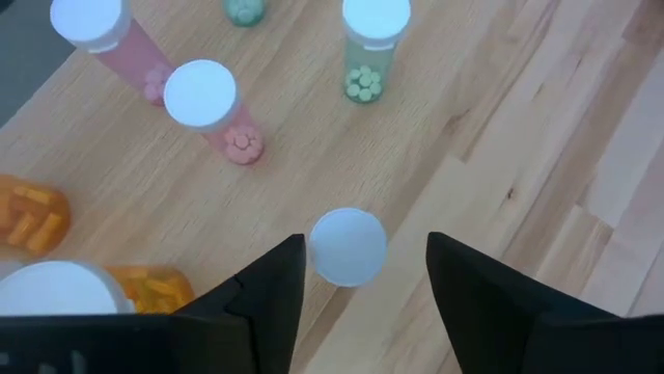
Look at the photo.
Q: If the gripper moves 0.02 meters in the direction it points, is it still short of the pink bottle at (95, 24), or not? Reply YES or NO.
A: YES
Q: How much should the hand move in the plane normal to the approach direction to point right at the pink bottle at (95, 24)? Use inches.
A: left 3.9 inches, up 2.8 inches
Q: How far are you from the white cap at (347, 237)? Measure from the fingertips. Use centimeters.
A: about 0.7 centimeters
